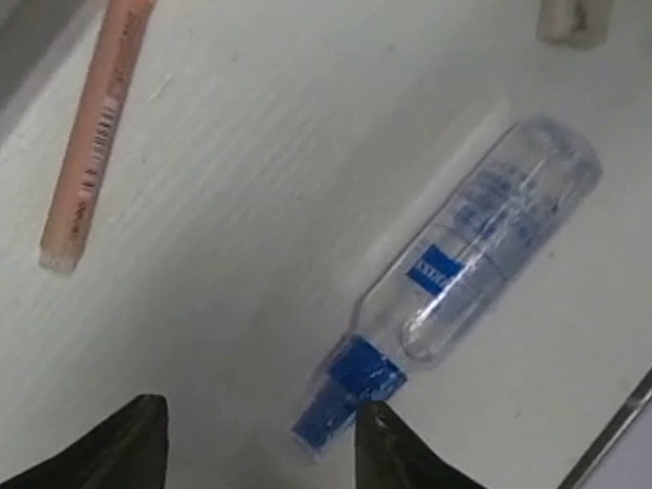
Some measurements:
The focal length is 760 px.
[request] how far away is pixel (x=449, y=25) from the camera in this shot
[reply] approx. 25.4 cm
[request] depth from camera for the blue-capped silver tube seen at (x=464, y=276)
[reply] approx. 23.4 cm
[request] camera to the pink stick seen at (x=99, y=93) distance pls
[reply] approx. 21.4 cm
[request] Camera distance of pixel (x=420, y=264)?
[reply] approx. 23.6 cm
